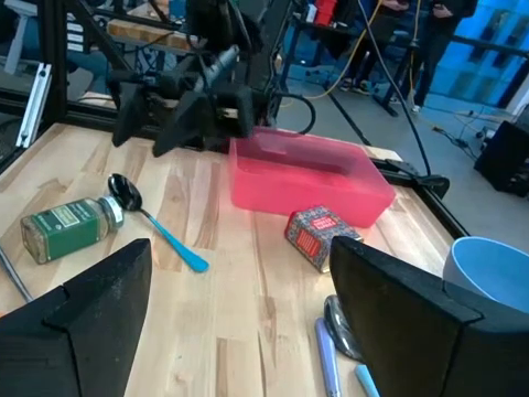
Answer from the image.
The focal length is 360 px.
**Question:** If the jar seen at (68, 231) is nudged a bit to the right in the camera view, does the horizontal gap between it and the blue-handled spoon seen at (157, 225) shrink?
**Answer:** Yes

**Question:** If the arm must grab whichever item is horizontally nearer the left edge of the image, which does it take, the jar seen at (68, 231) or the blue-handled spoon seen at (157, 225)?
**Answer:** The jar

